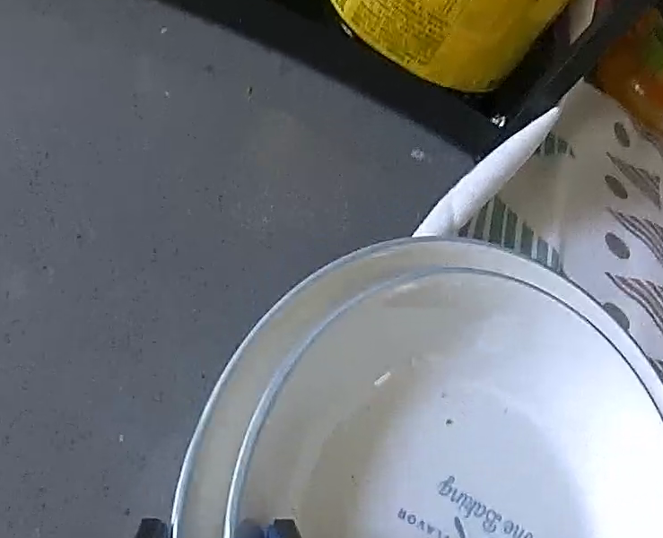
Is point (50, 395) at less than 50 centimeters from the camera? Yes
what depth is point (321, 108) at 29.7 centimeters
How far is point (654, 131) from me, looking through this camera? 40.0 centimeters
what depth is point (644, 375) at 22.4 centimeters
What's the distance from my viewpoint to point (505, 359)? 21.9 centimeters
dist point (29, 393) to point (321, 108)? 17.6 centimeters
